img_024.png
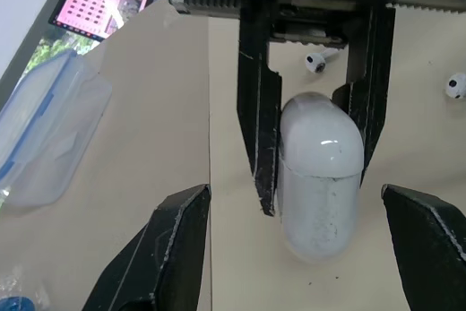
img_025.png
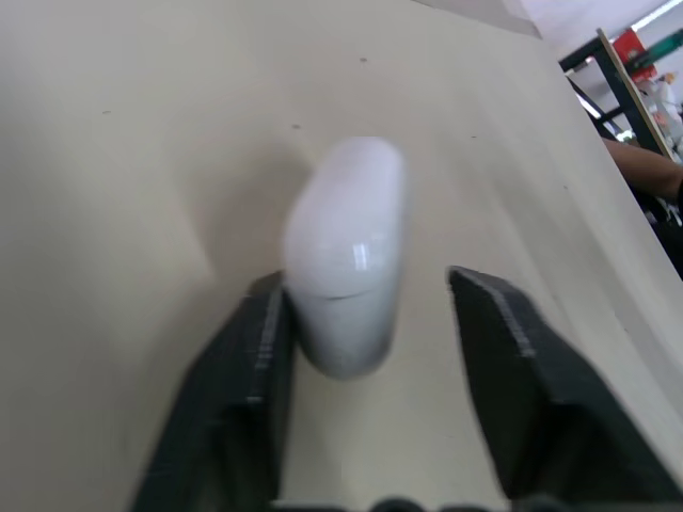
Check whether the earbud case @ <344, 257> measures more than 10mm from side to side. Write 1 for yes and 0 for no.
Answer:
1
